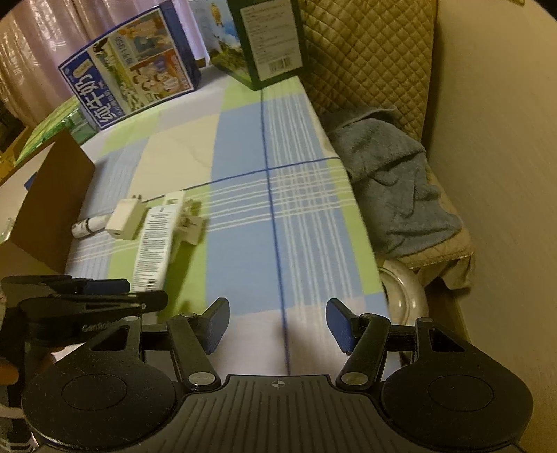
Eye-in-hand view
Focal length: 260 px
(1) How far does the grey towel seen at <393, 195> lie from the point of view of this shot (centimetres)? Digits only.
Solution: 58.9
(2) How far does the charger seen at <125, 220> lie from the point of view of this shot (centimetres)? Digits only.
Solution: 29.6
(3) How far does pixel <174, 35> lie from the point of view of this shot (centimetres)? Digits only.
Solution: 36.4
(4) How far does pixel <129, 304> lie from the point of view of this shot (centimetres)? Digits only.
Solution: 16.1
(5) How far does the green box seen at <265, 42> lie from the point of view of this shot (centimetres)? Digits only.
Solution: 35.7
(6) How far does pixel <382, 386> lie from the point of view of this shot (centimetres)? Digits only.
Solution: 5.4
